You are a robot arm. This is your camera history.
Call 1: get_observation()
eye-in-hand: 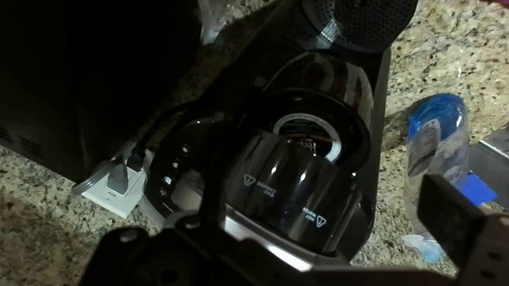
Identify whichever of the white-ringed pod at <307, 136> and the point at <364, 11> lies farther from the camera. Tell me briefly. I think the point at <364, 11>.
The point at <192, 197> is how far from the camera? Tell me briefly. Somewhere near 21.3 cm.
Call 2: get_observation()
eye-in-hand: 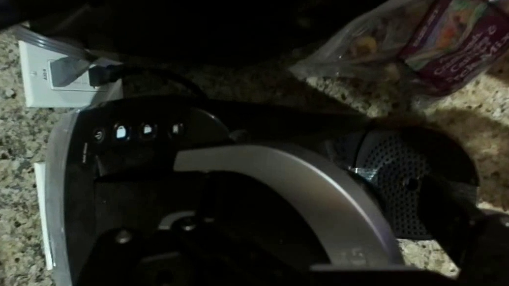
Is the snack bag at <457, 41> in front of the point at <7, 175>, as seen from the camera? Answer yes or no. Yes.
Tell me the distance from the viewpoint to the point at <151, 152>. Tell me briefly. Looks like 21.5 cm.
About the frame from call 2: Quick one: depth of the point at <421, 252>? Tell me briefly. The depth is 41.6 cm.
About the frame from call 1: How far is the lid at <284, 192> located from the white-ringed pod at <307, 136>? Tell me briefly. Approximately 6.1 cm.
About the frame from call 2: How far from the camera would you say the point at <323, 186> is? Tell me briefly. It's about 14.6 cm away.
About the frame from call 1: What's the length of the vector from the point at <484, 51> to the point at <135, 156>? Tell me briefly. approx 48.0 cm
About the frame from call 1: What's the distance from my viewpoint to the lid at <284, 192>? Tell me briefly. Roughly 21.5 cm from the viewpoint.
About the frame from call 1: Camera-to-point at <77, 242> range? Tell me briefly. That's 45.4 cm.
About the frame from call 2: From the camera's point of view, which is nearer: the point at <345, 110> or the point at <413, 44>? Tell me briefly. Pretty sure it's the point at <413, 44>.
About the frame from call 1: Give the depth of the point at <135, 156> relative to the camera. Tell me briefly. I'd estimate 51.7 cm.
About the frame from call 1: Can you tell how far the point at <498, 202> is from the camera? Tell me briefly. Roughly 62.5 cm from the viewpoint.
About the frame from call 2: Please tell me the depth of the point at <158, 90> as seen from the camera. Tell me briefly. Close to 49.0 cm.
